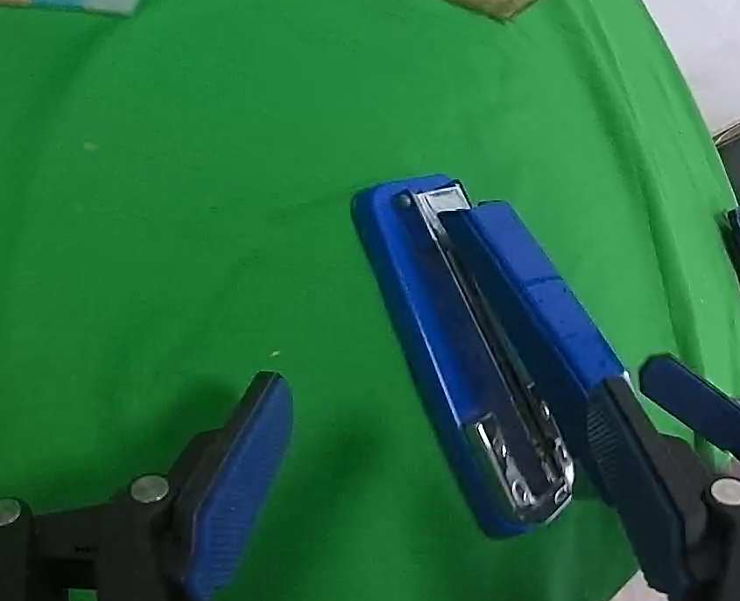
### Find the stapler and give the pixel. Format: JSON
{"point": [477, 340]}

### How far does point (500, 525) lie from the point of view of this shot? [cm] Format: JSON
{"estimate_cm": 16.4}

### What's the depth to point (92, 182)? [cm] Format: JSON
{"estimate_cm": 13.0}

